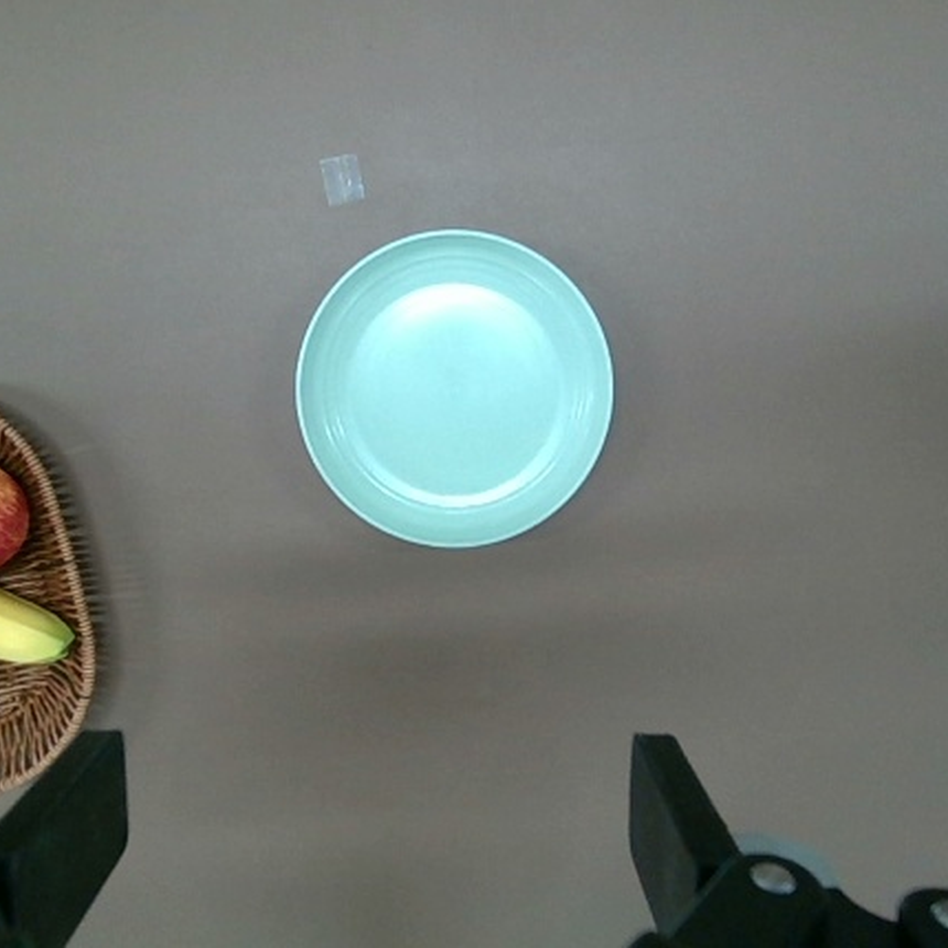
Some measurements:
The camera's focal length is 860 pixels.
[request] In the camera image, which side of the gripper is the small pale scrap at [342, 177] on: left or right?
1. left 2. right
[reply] 1
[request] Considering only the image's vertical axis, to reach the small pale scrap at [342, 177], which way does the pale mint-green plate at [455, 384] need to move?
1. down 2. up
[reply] 2
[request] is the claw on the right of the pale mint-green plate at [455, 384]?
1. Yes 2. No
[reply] 2
